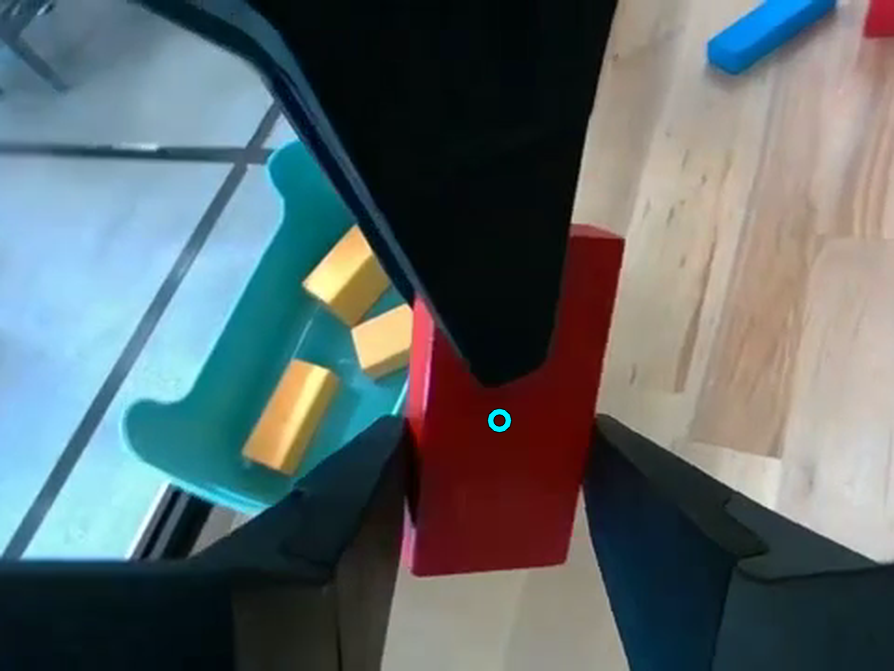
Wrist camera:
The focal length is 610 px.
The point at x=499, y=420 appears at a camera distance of 0.09 m.
